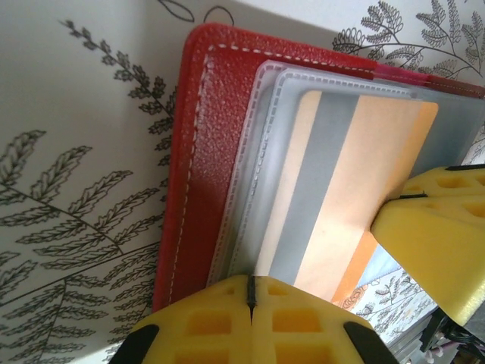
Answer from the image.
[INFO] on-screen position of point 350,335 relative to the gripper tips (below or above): below
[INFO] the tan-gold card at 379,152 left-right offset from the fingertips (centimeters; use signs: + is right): +3.9
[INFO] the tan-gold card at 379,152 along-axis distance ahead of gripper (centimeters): 1.6
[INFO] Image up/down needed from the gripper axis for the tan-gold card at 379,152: up
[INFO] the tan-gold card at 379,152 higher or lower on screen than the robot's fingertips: higher
